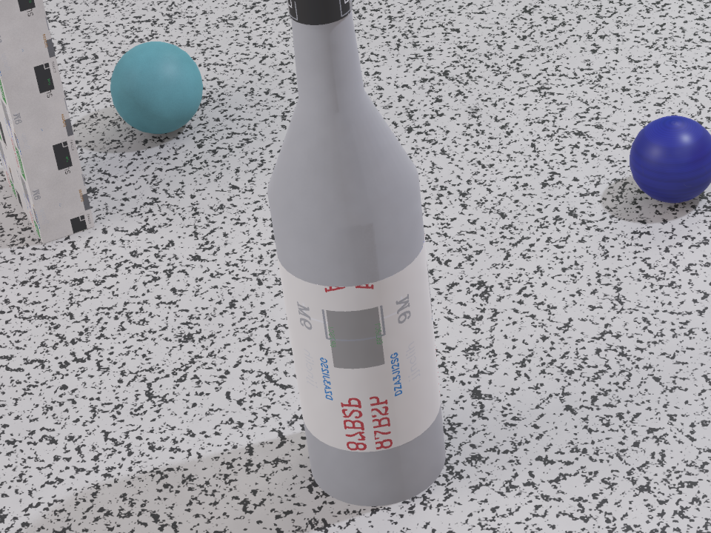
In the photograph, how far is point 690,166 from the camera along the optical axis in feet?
3.717

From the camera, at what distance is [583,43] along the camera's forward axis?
1.349 m

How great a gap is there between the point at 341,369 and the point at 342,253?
7.4cm

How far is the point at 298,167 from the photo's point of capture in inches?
33.92

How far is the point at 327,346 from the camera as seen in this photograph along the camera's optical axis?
2.979 ft

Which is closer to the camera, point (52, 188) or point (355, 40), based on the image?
point (355, 40)

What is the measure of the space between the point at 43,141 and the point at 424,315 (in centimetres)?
35.9

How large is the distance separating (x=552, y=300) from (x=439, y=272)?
7.9 cm

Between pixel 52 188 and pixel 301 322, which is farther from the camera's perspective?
pixel 52 188

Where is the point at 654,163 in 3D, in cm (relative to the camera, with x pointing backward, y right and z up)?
(-113.7, 19.0, 6.5)

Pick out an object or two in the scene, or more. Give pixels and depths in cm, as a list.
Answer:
- ball (672, 159): 113.2 cm

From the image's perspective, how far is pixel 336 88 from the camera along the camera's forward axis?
84.1cm

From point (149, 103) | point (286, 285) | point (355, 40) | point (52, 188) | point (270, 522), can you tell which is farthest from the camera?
point (149, 103)

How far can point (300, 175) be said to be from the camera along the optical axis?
861 mm

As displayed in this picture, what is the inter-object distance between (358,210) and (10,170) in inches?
17.64

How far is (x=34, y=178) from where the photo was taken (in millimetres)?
1177

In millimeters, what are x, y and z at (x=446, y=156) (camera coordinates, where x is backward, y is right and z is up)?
(-1242, 64, 77)

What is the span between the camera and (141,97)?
1.263 meters
